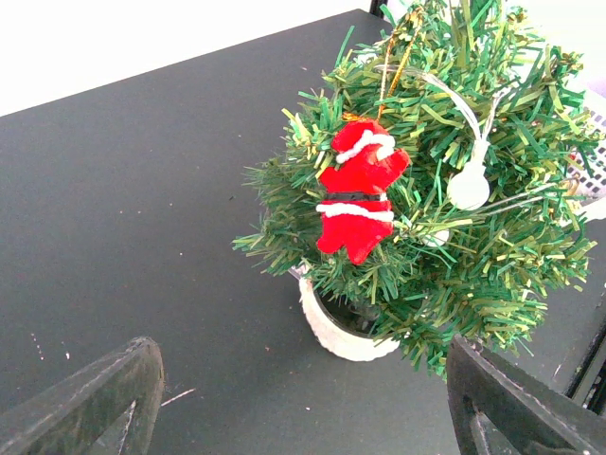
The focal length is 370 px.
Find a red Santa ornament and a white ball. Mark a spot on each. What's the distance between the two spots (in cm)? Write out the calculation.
Red Santa ornament: at (356, 212), depth ≈ 14.6 cm
White ball: at (468, 190), depth ≈ 14.1 cm
Gap across the image ≈ 4.3 cm
Depth gap = 14.6 − 14.1 = 0.5 cm
Total distance = √(gap across the image² + depth gap²) = √(4.3² + 0.5²) = 4.3 cm
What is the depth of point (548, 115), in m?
0.143
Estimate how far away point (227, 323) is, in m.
0.355
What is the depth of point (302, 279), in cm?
31.7
